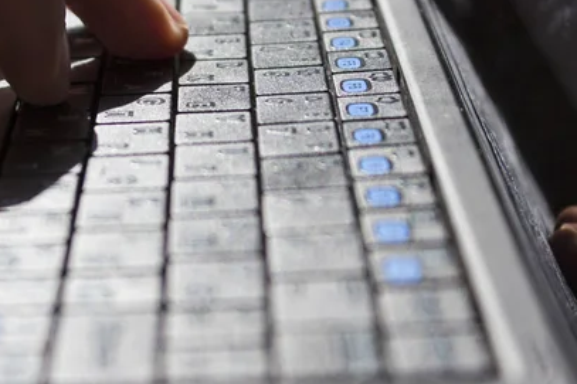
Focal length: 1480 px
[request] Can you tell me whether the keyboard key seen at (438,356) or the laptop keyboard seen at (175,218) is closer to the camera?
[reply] keyboard key
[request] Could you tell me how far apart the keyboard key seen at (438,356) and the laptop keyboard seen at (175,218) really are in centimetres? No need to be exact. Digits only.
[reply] 5
